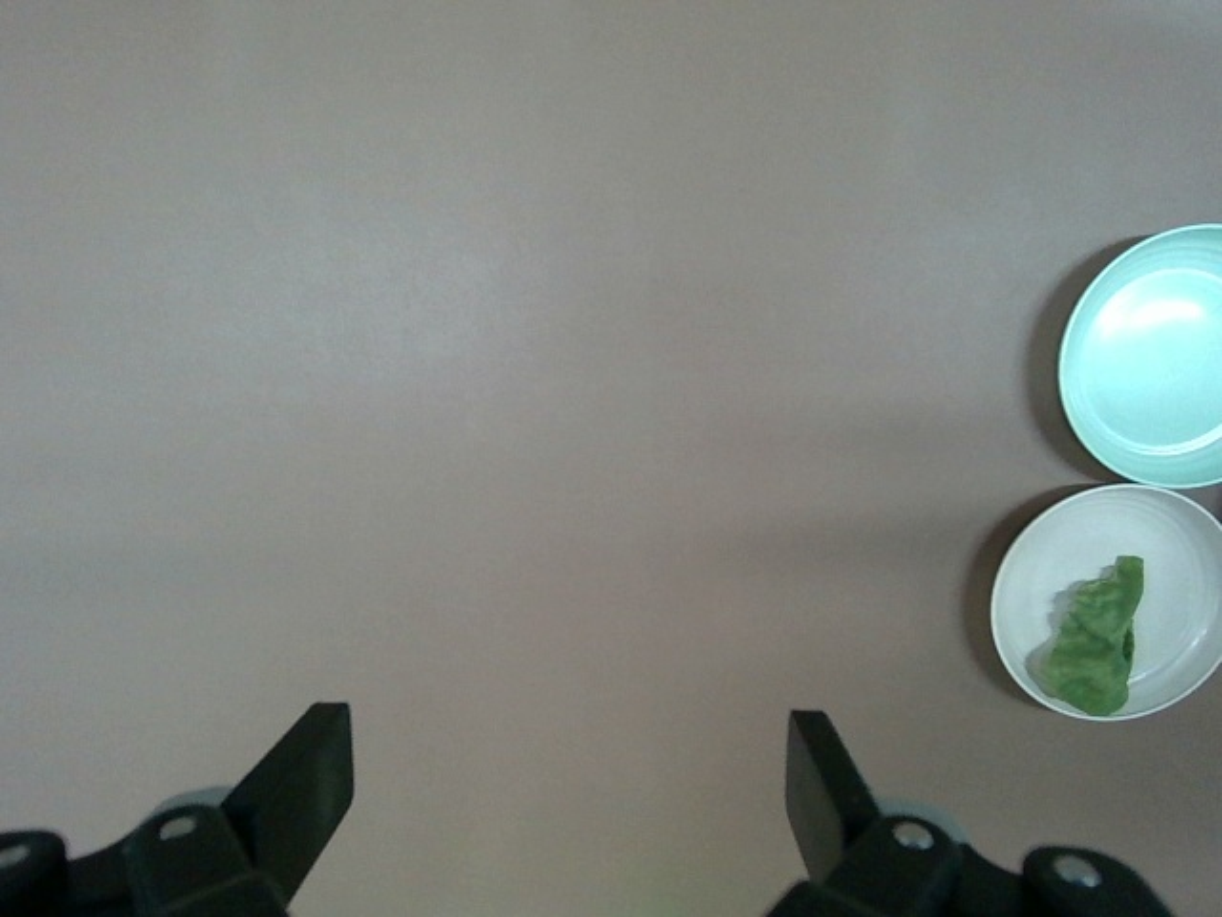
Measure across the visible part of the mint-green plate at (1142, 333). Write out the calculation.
Physical span ≈ 18.2 cm
Edge pixels: (1140, 243), (1140, 482)
Span in the image = 482 - 243 = 239 px
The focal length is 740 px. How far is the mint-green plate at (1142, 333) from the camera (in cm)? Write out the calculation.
Distance from the camera = focal length * physical span / span in the image = 740 * 18.2 / 239 = 56.4 cm
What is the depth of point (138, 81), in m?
0.572
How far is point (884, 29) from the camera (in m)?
0.552
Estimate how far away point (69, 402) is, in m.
0.612
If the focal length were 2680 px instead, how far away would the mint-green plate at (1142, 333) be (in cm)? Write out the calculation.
Distance from the camera = focal length * physical span / span in the image = 2680 * 18.2 / 239 = 204.1 cm
